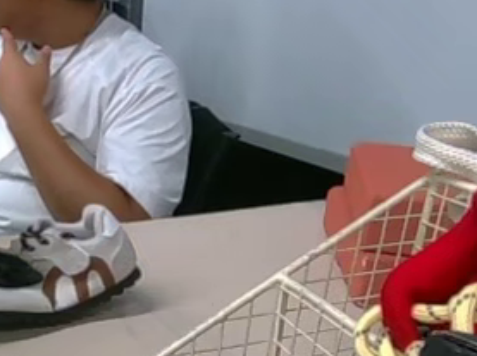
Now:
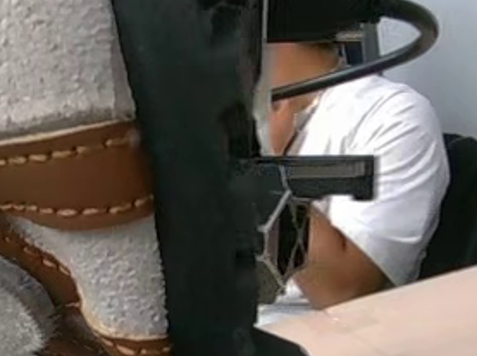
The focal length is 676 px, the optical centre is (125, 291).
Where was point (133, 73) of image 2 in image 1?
moved
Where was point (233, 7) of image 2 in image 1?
moved
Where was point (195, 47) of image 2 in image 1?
moved
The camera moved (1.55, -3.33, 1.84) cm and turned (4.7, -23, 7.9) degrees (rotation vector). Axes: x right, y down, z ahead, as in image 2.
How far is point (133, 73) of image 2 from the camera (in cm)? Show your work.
In image 1: it moved, so can't triangulate
Depth by eye ≈ 6.7 cm
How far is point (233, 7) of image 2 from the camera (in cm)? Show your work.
In image 1: it moved, so can't triangulate
Depth by eye ≈ 6.6 cm
